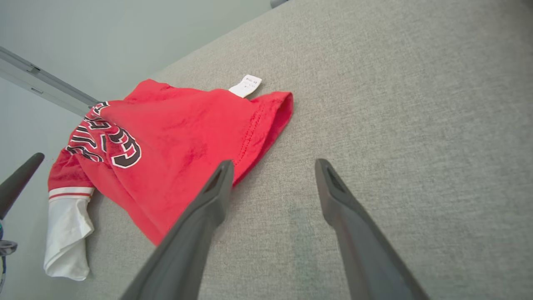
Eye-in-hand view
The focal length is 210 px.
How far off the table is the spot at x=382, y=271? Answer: 8.2 centimeters
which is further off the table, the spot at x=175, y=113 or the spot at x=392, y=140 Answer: the spot at x=175, y=113
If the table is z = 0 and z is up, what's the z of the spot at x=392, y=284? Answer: 8.3 centimeters
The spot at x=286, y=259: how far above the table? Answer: 0.0 centimeters
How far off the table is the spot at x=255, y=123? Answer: 1.6 centimeters
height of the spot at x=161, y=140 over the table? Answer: 3.2 centimeters
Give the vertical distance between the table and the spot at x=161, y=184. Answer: 2.1 centimeters
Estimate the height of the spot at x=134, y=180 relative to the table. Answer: 2.6 centimeters
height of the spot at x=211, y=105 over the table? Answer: 2.6 centimeters
